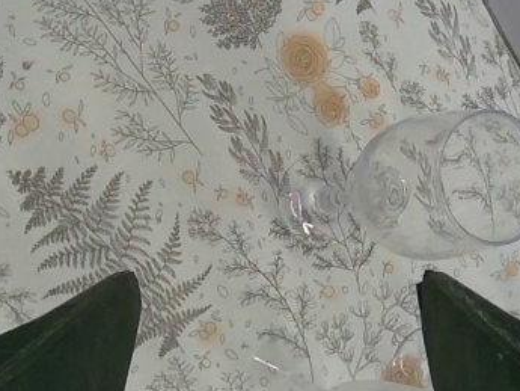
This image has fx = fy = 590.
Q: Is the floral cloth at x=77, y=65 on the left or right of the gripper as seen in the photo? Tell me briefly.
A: left
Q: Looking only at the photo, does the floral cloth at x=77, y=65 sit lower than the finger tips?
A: No.
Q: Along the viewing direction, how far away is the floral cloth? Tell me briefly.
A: Maybe 0.393 m.
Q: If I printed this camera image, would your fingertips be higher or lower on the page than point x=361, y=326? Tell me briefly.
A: In the camera image, the fingertips appear higher than point x=361, y=326.
